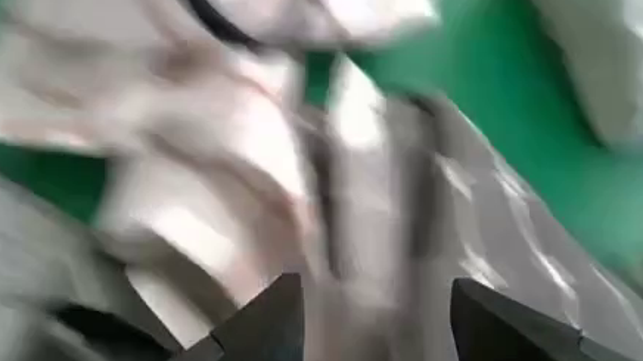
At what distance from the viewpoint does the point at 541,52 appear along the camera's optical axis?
404mm

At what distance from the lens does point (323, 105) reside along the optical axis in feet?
0.978

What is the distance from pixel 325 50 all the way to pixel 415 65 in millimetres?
70

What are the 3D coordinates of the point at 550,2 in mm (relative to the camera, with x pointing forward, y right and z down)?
(398, 190, -148)

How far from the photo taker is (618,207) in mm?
345

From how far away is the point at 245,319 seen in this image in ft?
0.258

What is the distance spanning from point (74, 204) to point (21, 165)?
1.20 inches

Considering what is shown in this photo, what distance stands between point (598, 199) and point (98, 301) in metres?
0.331

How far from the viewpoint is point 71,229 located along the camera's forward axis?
0.218 metres

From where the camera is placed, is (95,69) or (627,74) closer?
(95,69)

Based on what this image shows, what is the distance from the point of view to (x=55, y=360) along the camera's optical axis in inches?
7.48

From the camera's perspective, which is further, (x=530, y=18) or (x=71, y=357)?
(x=530, y=18)

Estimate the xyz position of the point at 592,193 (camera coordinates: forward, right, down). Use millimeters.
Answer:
(343, 198, 10)

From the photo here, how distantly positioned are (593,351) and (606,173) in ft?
1.128

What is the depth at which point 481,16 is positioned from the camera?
400 millimetres

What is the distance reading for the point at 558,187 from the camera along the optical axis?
0.334m

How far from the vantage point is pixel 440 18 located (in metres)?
0.382

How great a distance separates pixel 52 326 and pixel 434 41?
308mm

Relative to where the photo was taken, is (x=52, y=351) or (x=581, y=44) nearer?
(x=52, y=351)

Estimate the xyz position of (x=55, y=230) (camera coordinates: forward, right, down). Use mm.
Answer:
(216, -120, 23)

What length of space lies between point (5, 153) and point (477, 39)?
0.330 metres
